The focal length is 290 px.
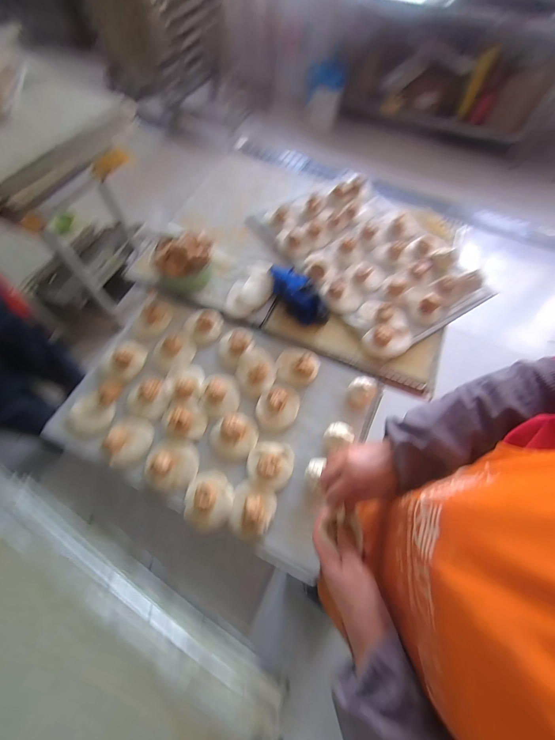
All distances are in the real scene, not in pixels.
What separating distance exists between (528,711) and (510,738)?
2.8 cm

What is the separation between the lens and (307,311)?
0.688m

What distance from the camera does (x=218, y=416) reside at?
0.595 m

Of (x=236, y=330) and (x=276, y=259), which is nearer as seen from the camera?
(x=236, y=330)

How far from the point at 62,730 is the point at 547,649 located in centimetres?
53.2

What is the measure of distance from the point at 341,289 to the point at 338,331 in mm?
111

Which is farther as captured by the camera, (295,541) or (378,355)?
(378,355)

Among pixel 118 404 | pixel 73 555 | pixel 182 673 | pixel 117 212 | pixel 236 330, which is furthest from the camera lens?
pixel 117 212

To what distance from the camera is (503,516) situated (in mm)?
215

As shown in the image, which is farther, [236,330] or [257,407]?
[236,330]

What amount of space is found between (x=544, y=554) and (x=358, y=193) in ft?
3.353

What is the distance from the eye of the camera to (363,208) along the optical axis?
90.2cm

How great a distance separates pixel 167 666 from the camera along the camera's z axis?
384 mm

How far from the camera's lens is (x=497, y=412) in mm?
345

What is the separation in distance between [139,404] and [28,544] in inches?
10.73

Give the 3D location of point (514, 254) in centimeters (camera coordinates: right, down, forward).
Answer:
(172.9, -84.5, 212.1)

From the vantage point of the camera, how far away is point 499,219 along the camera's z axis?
2054 mm

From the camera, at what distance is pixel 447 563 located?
0.772ft

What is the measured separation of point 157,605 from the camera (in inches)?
17.39

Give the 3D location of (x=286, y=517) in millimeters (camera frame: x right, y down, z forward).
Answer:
(16, 272, 536)

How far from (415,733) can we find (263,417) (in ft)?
1.459

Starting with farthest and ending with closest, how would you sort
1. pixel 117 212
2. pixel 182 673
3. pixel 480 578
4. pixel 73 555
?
pixel 117 212 → pixel 73 555 → pixel 182 673 → pixel 480 578

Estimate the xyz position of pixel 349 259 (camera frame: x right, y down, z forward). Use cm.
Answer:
(19.4, -29.7, 78.1)
